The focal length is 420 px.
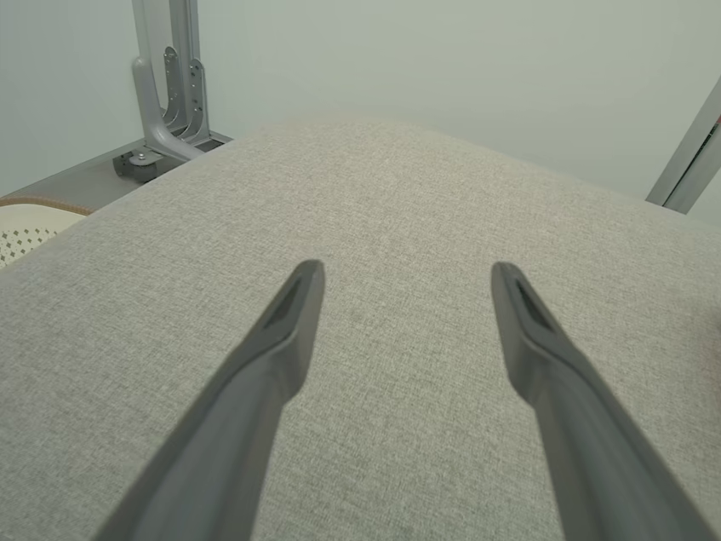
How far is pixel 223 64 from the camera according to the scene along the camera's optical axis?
0.912 metres

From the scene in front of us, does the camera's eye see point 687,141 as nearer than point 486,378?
No

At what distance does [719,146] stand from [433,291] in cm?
66.9

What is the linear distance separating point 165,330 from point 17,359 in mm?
68

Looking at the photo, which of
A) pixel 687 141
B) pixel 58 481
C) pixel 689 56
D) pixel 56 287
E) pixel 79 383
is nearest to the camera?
pixel 58 481

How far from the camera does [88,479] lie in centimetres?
18.2

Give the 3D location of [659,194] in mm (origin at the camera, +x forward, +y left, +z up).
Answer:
(685, -530, 134)

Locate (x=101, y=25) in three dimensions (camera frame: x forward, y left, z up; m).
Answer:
(0.746, 0.465, 0.441)

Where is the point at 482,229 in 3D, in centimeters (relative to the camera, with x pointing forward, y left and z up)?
(31.8, -9.6, 3.2)

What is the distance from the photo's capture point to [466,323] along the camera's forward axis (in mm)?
246

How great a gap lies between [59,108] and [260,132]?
0.530 metres

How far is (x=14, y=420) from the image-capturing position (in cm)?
19.4

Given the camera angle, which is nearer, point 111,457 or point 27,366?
point 111,457

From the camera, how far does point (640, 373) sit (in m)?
0.231

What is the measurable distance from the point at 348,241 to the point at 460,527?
7.15 inches

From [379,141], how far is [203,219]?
21.2 cm

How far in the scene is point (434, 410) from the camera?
0.207 metres

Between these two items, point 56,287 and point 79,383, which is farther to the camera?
point 56,287

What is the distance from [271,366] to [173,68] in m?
1.044

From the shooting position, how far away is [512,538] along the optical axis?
17.2 centimetres

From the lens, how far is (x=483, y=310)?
0.255 metres

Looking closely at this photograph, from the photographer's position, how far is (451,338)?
0.238m

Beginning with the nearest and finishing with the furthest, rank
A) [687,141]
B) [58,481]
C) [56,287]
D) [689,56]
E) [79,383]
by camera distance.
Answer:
[58,481] < [79,383] < [56,287] < [689,56] < [687,141]
